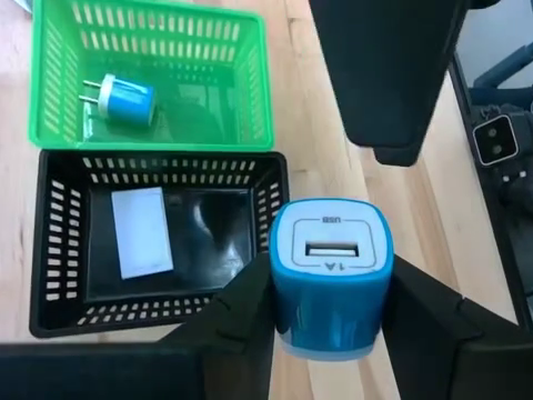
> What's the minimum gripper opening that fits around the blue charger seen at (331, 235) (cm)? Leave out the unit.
2.6
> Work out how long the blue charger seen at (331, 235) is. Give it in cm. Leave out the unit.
4.1
